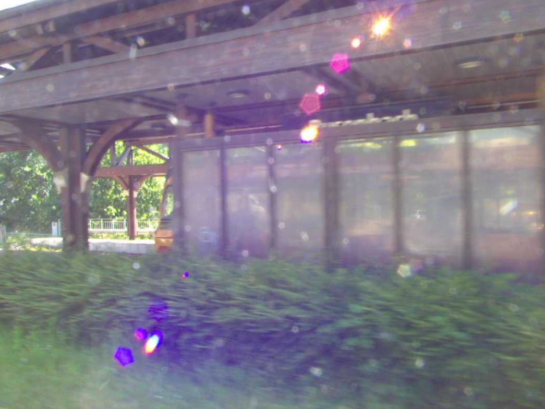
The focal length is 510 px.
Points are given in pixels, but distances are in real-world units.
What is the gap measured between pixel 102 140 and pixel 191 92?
2841 millimetres

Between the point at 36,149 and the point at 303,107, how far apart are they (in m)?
4.86

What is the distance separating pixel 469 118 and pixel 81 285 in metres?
3.93

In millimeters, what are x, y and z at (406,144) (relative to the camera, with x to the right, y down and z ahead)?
(1222, -533, 4859)

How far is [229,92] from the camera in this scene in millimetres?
5945

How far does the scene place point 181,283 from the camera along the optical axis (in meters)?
4.66

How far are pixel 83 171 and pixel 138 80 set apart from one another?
135 inches

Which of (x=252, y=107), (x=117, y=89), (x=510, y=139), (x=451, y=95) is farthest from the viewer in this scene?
(x=252, y=107)

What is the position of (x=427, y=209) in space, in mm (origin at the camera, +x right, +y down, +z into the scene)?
(1401, 44, 4808)

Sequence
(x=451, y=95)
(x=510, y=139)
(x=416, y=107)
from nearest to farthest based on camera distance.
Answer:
(x=510, y=139) → (x=416, y=107) → (x=451, y=95)

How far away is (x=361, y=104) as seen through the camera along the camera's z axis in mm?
6401

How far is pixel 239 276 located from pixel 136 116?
145 inches

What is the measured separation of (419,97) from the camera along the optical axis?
6.91 m

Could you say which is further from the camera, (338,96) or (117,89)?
(338,96)

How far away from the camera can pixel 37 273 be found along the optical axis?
5461 mm

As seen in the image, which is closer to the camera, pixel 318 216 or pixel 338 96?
pixel 318 216

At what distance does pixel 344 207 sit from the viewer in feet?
16.7

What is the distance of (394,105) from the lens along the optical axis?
6.13 m

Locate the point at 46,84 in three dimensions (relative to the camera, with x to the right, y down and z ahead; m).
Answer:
(-2.74, -1.40, 5.99)

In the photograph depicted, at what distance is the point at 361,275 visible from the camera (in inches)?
166

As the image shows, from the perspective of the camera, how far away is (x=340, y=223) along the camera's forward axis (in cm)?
513

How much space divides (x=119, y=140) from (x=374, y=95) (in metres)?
4.18

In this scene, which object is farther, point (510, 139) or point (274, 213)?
point (274, 213)
